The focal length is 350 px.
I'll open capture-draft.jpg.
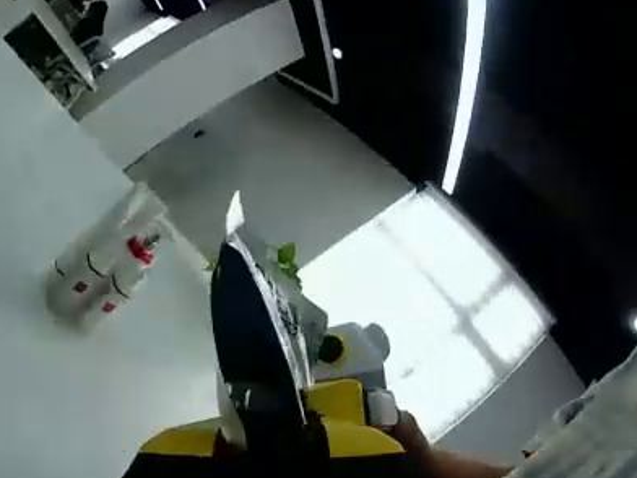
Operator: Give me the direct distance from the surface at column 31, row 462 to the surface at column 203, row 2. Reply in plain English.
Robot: That's roughly 525 cm.
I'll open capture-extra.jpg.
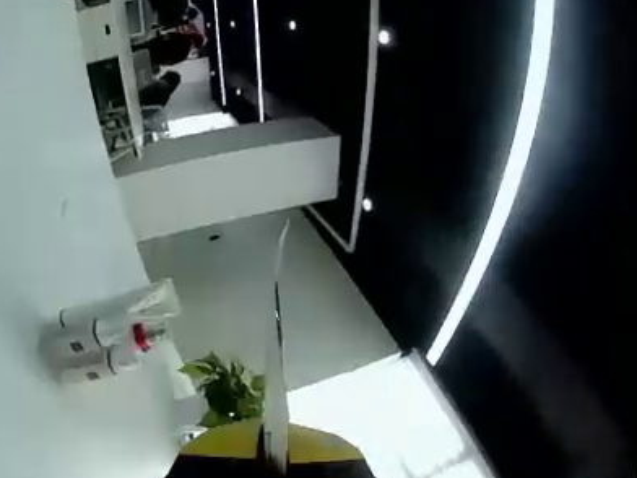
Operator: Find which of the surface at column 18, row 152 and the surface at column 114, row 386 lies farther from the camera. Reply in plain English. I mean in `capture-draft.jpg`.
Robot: The surface at column 18, row 152.
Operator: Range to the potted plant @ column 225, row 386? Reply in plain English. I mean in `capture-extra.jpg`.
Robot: I'd estimate 110 cm.
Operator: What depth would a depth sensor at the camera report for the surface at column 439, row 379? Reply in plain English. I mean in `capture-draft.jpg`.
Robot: Around 231 cm.
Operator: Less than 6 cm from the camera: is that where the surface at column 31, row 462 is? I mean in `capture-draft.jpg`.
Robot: nope
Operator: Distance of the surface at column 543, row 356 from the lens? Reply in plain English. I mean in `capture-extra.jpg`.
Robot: It's 191 cm away.
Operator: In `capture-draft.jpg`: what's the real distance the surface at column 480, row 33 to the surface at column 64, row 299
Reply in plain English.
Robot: Best guess: 197 cm.
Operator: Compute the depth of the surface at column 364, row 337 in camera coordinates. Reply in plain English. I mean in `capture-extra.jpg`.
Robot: About 310 cm from the camera.
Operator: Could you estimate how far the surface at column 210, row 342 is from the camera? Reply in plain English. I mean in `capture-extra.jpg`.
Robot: Approximately 281 cm.
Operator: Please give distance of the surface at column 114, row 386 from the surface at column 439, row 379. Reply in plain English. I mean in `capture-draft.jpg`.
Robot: Best guess: 245 cm.
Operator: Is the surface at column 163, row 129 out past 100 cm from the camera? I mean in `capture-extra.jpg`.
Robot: yep
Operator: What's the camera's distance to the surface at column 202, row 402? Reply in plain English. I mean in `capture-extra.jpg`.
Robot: About 107 cm.
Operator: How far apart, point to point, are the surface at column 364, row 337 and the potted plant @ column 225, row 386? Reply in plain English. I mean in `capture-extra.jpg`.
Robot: About 217 cm apart.
